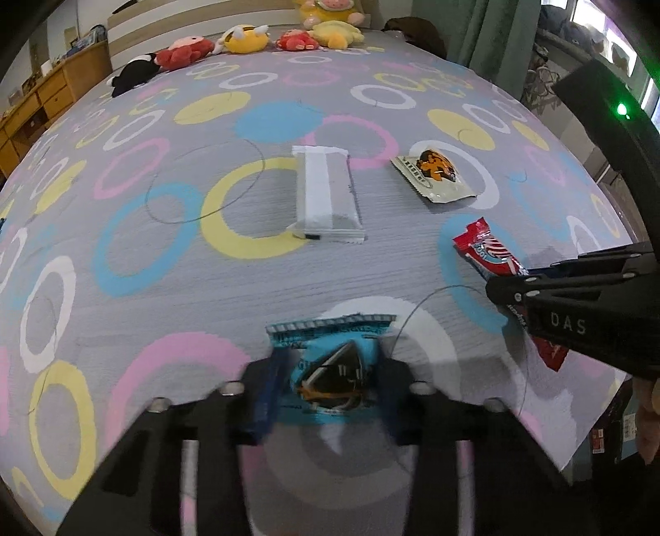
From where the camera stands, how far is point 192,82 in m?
0.348

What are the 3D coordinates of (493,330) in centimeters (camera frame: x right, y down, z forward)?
(10.6, 3.4, 13.4)

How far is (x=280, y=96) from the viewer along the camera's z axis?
28.0cm

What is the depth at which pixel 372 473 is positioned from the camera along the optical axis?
91 millimetres

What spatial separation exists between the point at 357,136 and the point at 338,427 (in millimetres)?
251

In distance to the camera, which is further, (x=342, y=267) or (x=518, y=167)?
(x=518, y=167)

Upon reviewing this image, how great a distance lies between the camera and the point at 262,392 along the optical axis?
7.6cm

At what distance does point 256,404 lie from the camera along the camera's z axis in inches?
2.79

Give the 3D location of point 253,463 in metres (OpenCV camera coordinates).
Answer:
(-0.034, 0.087, 0.091)

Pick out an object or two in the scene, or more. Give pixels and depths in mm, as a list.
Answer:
- bedspread (164, 264): 142 mm
- blue wrapper (330, 363): 91 mm

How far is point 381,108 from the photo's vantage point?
27.9cm

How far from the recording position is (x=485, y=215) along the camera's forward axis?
189 millimetres

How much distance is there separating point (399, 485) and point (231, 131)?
324 mm

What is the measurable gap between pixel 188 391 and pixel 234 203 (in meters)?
0.130

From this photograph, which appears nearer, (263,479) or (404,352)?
(263,479)

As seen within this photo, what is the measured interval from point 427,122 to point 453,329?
28.0 cm

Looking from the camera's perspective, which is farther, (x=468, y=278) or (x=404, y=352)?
(x=468, y=278)

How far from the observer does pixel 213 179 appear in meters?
0.185
